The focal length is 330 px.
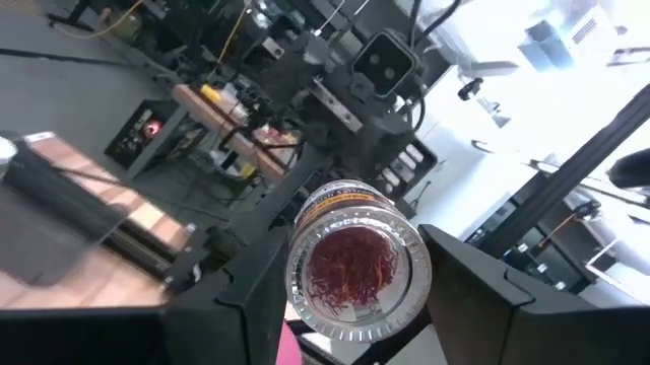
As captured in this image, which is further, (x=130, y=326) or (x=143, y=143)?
(x=143, y=143)

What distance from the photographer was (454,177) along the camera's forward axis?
4.031m

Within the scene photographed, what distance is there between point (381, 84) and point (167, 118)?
239.2 cm

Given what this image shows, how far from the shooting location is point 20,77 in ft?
7.910

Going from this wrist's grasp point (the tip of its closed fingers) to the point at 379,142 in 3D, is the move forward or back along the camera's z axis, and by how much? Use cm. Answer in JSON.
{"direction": "forward", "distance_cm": 16.1}

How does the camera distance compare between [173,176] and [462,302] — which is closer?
[462,302]

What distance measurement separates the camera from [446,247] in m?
0.086

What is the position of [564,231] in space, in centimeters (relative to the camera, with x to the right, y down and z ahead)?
(315.5, 61.2, 432.8)

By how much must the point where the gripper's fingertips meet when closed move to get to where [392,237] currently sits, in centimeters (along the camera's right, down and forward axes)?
(0.8, -0.5, -1.9)

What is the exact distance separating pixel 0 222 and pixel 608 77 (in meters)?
3.621

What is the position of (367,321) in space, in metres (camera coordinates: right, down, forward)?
(0.011, 0.038, 0.092)

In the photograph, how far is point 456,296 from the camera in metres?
0.076

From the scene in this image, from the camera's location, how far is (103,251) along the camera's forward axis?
1.718 ft

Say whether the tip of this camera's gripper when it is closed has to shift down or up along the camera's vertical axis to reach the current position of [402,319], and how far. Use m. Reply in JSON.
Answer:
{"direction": "down", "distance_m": 0.019}

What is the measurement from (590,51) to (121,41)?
549.6 cm

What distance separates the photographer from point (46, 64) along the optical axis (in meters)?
2.849

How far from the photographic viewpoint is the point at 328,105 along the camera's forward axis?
0.278m

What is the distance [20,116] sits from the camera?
6.792 ft

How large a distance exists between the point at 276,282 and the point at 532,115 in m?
4.232

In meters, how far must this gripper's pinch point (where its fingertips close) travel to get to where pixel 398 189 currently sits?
0.183

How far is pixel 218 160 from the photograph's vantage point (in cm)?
302.5

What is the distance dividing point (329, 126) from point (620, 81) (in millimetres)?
3347

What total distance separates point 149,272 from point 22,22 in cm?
405.1

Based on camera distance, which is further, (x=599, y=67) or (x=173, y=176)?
(x=599, y=67)

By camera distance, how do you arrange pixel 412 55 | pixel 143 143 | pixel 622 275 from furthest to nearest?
pixel 622 275 → pixel 143 143 → pixel 412 55

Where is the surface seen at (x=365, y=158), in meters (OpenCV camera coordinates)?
(0.032, -0.023, 0.278)

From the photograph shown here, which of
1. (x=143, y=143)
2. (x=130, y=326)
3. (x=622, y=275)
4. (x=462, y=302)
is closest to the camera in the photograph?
(x=130, y=326)
